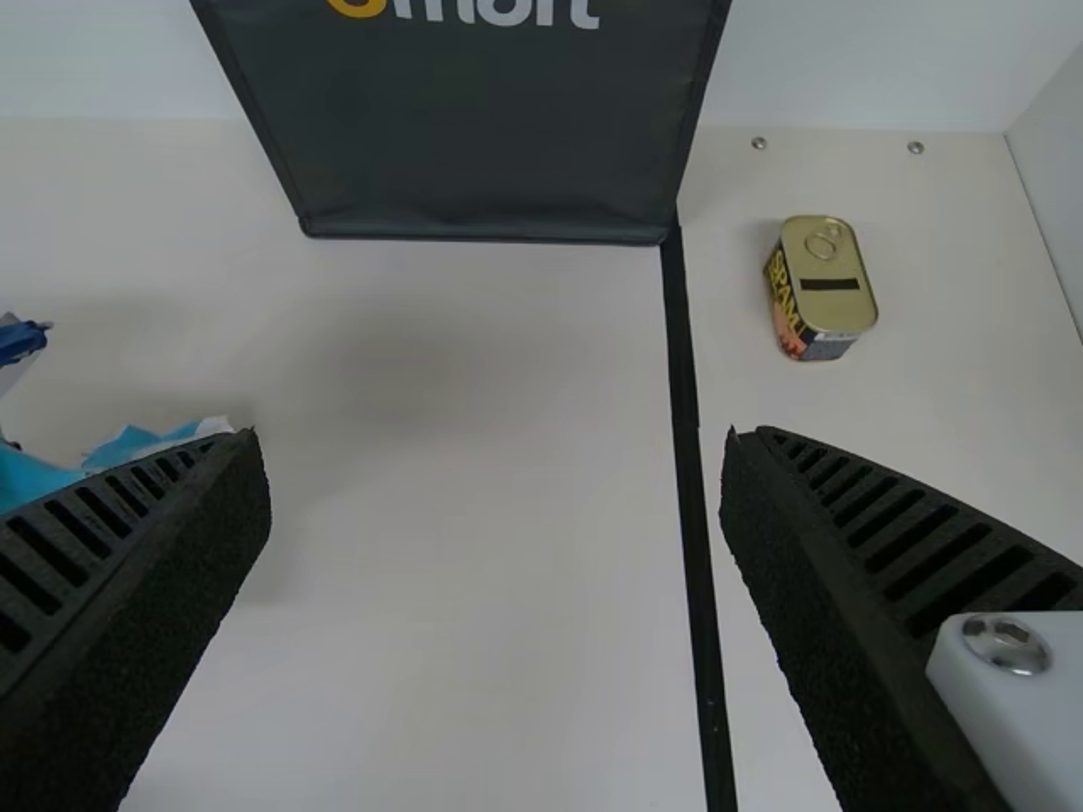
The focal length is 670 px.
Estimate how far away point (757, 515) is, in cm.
9.9
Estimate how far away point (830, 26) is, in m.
0.504
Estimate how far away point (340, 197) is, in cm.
49.2
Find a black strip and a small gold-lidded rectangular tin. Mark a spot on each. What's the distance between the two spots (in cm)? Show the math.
Black strip: pixel (674, 288), depth ≈ 51.4 cm
Small gold-lidded rectangular tin: pixel (818, 279), depth ≈ 46.6 cm
Gap in the image plane ≈ 9.2 cm
Depth gap = 51.4 − 46.6 = 4.8 cm
Straight-line distance = √(gap in the image plane² + depth gap²) = √(9.2² + 4.8²) = 10.4 cm
